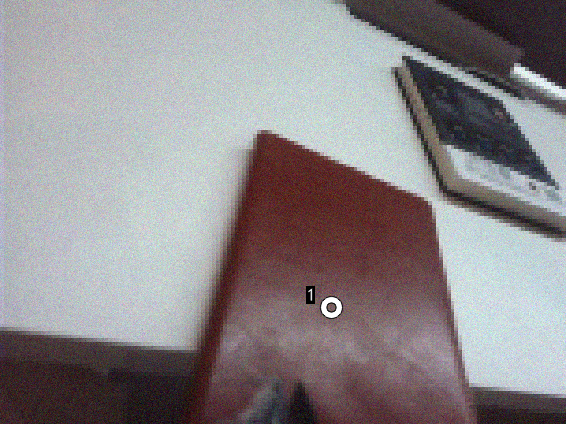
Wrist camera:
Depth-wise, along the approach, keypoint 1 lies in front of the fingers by 12.6 cm.
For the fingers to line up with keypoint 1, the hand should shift 0.9 cm right.
